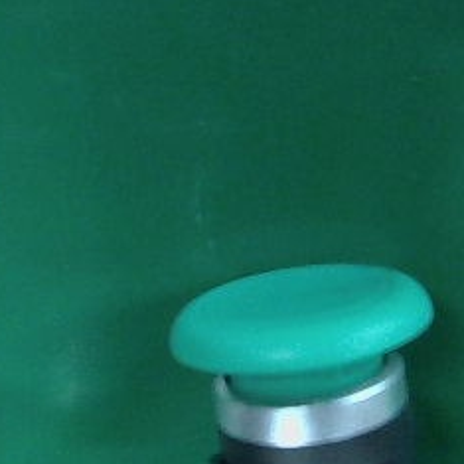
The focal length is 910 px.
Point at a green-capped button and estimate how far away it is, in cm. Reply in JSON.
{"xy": [303, 334], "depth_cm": 13.5}
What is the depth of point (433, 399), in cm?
15.1
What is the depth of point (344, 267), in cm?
14.7
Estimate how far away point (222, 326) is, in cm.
14.0
